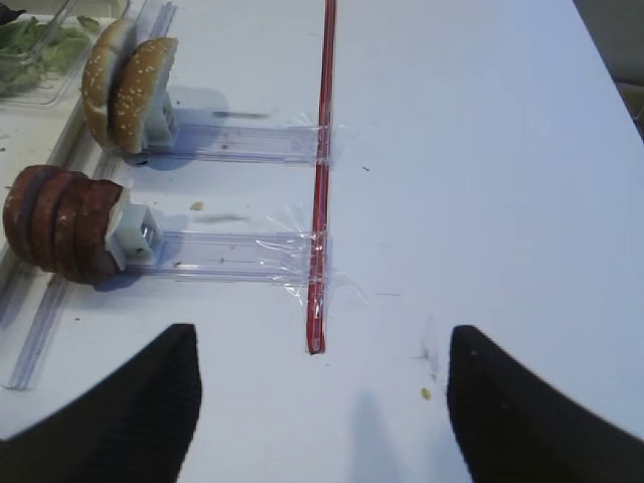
fingertips to the patties, forward component along the approach axis only in centimeters? Leave out the unit.
=> 16.3
Left or right of the gripper: the patties?
=> left
